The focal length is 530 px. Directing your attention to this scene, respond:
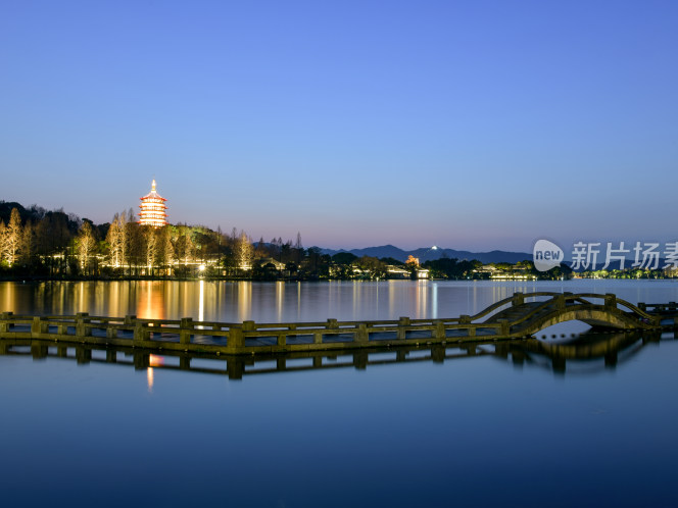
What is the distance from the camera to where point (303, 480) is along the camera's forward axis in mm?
9026

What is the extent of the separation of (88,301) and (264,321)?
26.7 metres

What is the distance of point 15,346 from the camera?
22.5 metres

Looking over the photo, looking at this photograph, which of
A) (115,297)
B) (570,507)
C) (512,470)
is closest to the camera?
(570,507)

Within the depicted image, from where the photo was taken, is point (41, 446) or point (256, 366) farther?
point (256, 366)

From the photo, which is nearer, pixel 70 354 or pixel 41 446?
pixel 41 446

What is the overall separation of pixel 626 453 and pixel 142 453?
377 inches

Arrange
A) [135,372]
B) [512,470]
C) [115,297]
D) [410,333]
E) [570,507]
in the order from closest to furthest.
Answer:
[570,507] < [512,470] < [135,372] < [410,333] < [115,297]

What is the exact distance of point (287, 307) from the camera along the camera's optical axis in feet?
199

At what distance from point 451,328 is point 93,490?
66.0ft

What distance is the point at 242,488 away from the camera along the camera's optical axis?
8.70 meters

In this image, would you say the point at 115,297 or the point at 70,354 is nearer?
the point at 70,354

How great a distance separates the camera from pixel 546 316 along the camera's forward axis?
85.5 feet

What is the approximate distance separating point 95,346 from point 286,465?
15.5 m

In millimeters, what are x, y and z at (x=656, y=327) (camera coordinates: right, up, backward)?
(18751, -4399, -31039)

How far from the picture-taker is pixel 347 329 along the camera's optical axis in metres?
22.5

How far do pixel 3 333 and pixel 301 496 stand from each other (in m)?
20.5

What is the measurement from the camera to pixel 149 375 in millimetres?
17163

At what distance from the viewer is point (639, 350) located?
24.4 m

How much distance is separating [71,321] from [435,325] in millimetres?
16534

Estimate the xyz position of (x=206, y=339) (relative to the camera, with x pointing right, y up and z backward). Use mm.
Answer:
(-5473, -3551, -22200)

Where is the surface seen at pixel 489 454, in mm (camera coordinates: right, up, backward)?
(2988, -3984, -10473)

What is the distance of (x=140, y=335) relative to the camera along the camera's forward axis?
69.3 feet
